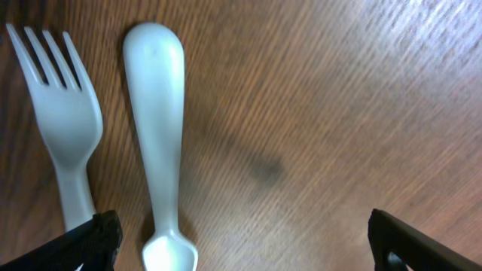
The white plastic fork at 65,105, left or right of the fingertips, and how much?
The arm's lateral step to align the jaws with the white plastic fork at 65,105 is 6.9 cm to the left.
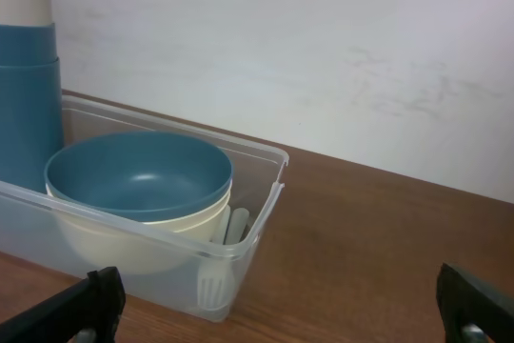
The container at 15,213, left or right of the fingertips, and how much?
The arm's lateral step to align the jaws with the container at 15,213 is 20.9 cm to the left.
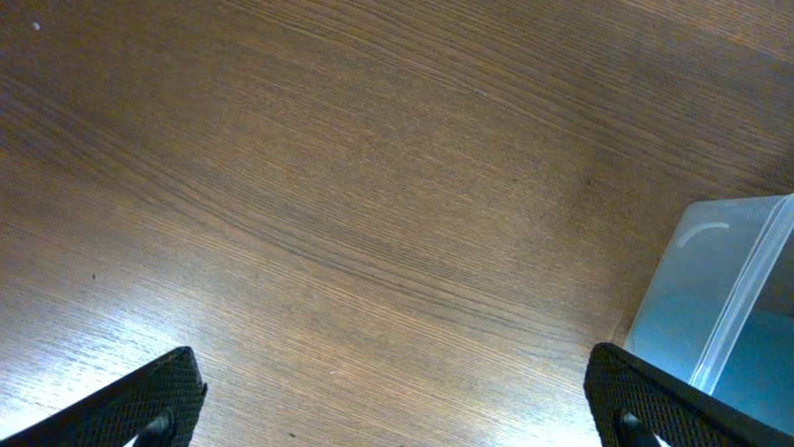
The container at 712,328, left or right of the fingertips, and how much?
The arm's lateral step to align the jaws with the container at 712,328 is 16.6 cm to the right.
